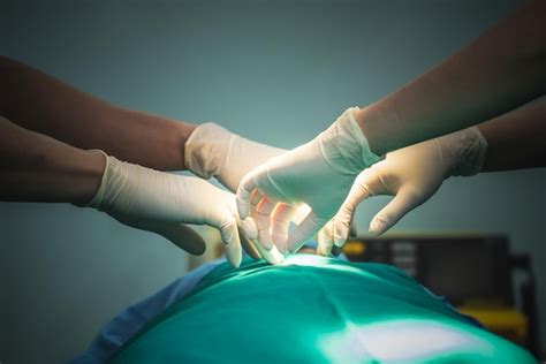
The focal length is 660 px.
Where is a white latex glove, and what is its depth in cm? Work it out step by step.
Position in the image: (407, 181)
Endpoints: (319, 236), (480, 135)
Size in pixels = √((480 - 319)² + (236 - 135)²) = 190 px
True size ≈ 21.0 cm
Depth = focal length × true size / size in pixels = 660 × 21.0 / 190 = 72.9 cm
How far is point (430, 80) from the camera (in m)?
0.551
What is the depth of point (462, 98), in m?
0.535
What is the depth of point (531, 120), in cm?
72.8
